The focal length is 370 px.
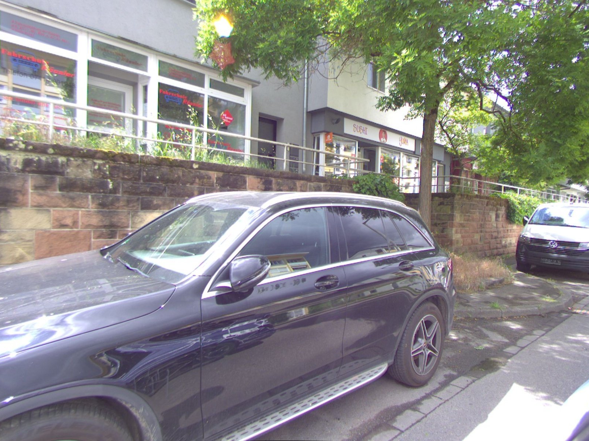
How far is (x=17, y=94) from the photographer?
344cm

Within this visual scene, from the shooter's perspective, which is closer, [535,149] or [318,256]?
[318,256]

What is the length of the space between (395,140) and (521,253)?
6438 millimetres

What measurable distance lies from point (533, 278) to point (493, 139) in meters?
4.36

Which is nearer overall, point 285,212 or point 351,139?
point 285,212

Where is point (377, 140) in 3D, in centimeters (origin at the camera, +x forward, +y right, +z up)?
(1381, 313, 292)

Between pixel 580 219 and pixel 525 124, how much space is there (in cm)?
559

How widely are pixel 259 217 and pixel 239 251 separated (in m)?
1.20

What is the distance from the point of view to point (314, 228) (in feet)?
8.93

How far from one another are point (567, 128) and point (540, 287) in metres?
3.10

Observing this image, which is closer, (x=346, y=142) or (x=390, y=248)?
(x=390, y=248)

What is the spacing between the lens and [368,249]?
3237mm

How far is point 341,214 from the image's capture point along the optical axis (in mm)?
2794

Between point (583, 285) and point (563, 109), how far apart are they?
458 centimetres

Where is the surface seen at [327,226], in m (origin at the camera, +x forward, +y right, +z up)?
(2.67, 0.23, -0.04)

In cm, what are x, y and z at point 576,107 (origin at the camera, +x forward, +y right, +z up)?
(546, 416, 160)

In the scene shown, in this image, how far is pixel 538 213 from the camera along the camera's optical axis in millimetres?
10537

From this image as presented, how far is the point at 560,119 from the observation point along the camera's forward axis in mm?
5403

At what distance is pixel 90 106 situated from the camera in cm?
390

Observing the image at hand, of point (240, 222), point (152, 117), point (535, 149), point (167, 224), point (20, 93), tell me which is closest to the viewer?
point (240, 222)

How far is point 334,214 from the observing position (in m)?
2.89

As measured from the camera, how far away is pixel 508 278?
7.71 metres

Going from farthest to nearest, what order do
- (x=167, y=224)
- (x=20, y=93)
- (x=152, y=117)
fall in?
(x=152, y=117) > (x=20, y=93) > (x=167, y=224)
